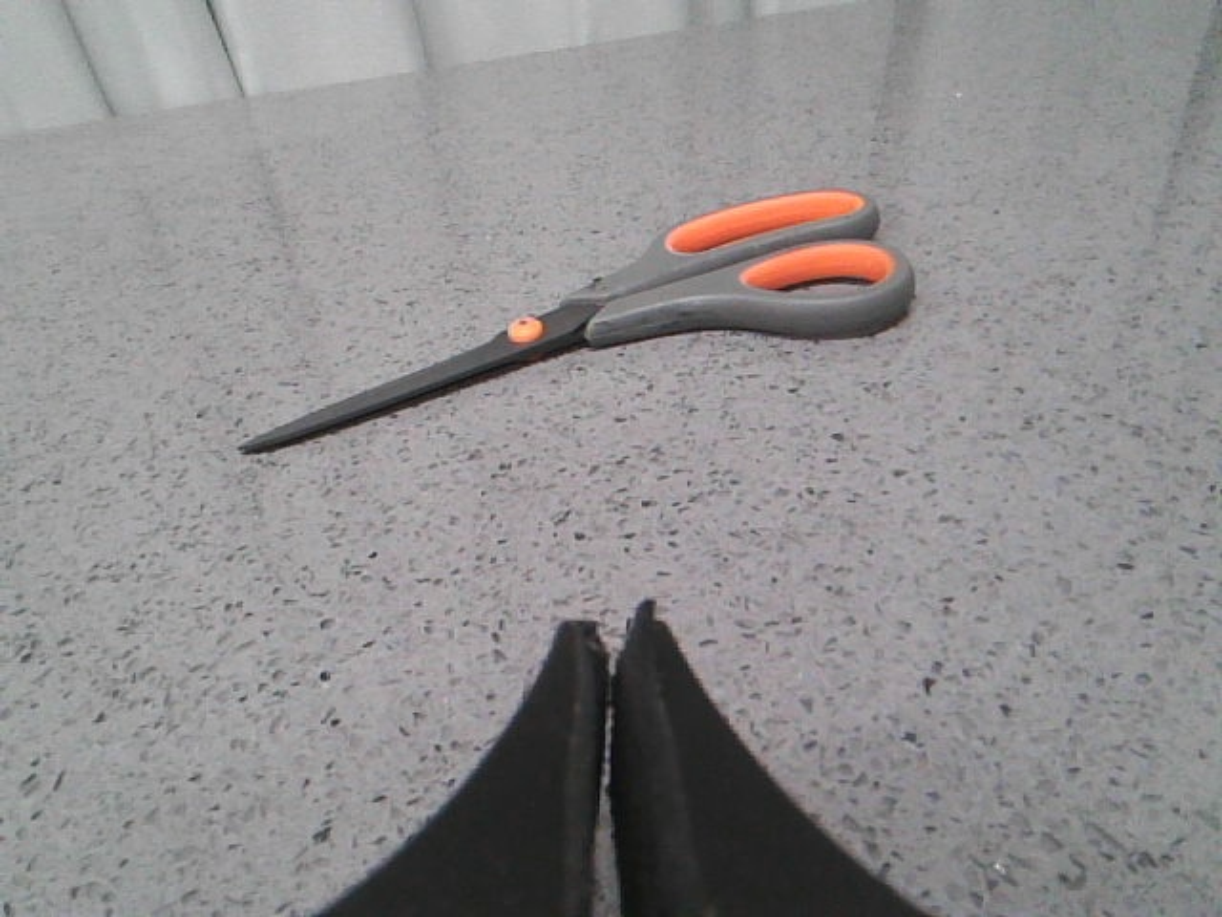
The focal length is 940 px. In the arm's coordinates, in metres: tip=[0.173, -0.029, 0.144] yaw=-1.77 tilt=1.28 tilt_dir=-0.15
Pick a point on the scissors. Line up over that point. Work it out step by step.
Scissors: pixel (753, 266)
Where the gripper would land: (639, 872)
Gap right in the picture ≈ 0.039 m
Gap up in the picture ≈ 0.178 m
Picture right, in the arm's axes = (cos(yaw), sin(yaw)) = (cos(-1.77), sin(-1.77)) = (-0.198, -0.980)
Picture up, in the arm's axes = (-sin(yaw), cos(yaw)) = (0.980, -0.198)
Move = gap right * picture right + gap up * picture up = 0.039 * (-0.198, -0.980) + 0.178 * (0.980, -0.198) = (0.167, -0.073) m
Target = tip + move = (0.173, -0.029) + (0.167, -0.073) = (0.340, -0.102) m
Distance to move = sqrt(0.167^2 + (-0.073)^2) = 0.182 m
Lined up already (within 0.02 m)? 0.182 >= 0.02, so no
